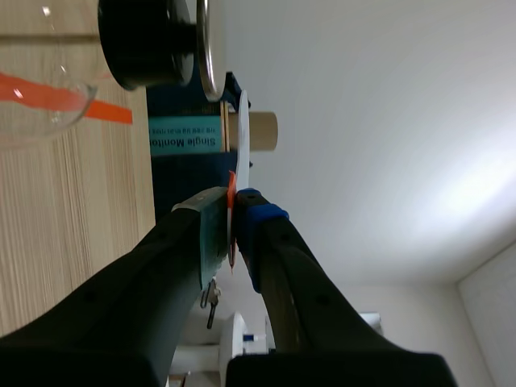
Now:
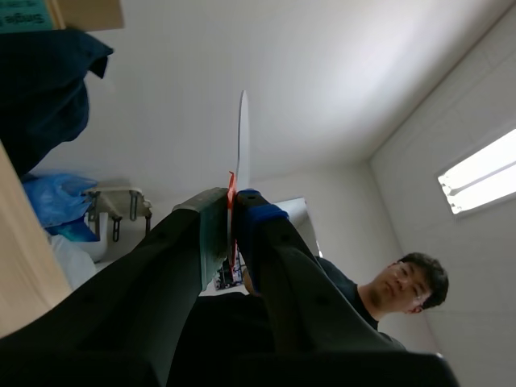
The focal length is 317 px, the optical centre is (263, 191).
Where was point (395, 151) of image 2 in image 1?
[493, 279]
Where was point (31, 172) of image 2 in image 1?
hidden
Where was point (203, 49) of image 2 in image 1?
[310, 160]
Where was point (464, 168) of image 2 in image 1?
out of view
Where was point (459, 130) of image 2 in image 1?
out of view
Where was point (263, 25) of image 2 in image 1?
[372, 145]
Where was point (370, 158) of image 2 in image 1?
[459, 281]
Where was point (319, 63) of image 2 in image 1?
[420, 183]
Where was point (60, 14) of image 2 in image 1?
[228, 138]
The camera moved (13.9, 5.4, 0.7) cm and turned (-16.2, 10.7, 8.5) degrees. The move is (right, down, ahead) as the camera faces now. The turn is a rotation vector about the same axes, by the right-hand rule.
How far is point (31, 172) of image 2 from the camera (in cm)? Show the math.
In image 1: hidden, so can't triangulate
Depth by eye ~ 169.2 cm
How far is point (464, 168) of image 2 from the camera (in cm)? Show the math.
In image 1: out of view, so can't triangulate
Depth by eye ~ 172.3 cm
